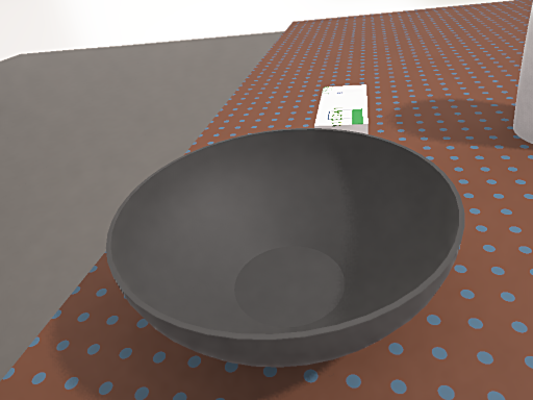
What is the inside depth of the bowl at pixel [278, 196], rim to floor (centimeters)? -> 7
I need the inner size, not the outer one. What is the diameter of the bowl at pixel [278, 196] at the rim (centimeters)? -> 20
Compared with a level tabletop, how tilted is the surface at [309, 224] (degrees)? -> 31
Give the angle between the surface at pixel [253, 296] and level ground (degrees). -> 0
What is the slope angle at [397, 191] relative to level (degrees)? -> 60
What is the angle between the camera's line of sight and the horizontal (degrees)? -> 33
